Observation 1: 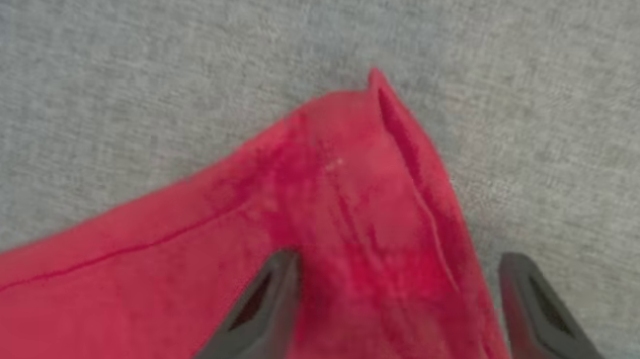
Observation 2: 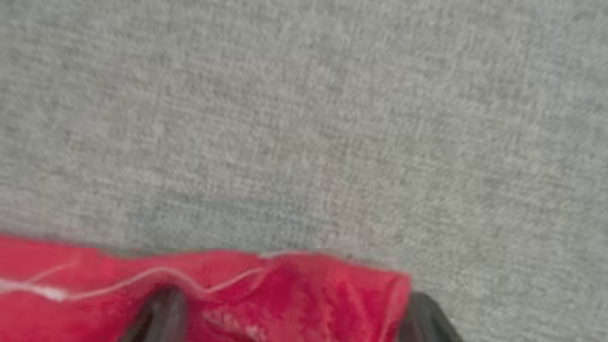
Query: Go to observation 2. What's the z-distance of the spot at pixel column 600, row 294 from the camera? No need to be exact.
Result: Estimated at 4 inches.
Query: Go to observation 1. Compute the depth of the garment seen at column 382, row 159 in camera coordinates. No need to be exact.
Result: Maybe 4 inches.
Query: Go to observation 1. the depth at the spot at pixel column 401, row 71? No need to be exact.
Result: About 4 inches from the camera.
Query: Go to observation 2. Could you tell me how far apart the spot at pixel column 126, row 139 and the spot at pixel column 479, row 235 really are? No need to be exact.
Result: ~3 inches
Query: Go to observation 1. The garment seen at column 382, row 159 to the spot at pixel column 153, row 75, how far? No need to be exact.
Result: ~2 inches
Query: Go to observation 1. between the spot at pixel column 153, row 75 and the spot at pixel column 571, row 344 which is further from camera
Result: I'd go with the spot at pixel column 153, row 75.
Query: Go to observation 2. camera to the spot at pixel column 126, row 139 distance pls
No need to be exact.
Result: Approximately 4 inches.
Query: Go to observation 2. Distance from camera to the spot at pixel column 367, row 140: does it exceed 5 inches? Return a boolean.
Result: false
